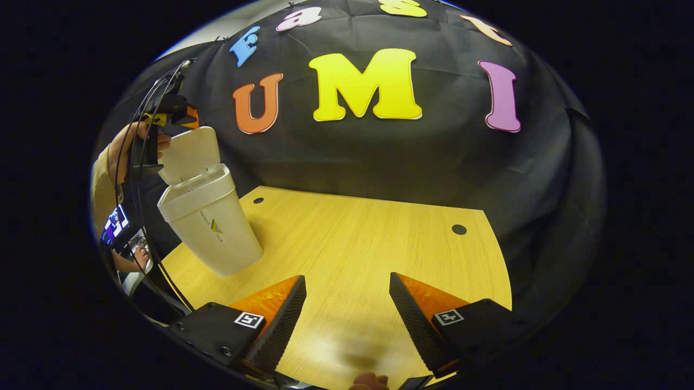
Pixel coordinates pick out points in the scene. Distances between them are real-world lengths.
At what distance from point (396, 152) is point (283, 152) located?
1.514 ft

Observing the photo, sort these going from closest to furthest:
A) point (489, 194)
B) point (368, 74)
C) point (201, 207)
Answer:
point (201, 207) < point (368, 74) < point (489, 194)

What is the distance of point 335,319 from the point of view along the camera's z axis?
0.937ft

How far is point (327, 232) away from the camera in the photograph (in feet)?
1.84

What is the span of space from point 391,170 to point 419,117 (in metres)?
0.23

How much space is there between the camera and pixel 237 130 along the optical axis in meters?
0.68

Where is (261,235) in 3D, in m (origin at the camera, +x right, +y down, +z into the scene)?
(-0.310, 0.138, 0.554)

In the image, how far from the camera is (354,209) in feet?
2.20

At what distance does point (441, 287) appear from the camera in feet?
1.08

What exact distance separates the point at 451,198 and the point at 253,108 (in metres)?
0.95

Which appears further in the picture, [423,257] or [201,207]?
[423,257]

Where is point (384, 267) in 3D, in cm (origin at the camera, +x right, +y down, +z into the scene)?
(9.2, 19.5, 41.2)

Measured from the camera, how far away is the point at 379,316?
28.8cm

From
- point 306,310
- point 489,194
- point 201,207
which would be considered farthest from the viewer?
point 489,194

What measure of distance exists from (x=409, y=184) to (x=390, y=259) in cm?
32.1

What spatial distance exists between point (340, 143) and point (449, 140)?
14.53 inches

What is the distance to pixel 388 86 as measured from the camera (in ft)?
1.33

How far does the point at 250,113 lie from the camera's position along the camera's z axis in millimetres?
608

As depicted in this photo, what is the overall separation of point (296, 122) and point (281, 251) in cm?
52.4

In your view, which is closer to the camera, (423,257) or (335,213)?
(423,257)

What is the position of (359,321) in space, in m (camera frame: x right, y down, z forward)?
(0.022, 0.285, 0.279)

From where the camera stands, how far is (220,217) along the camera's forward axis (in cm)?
32.0

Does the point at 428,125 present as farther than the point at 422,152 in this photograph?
No
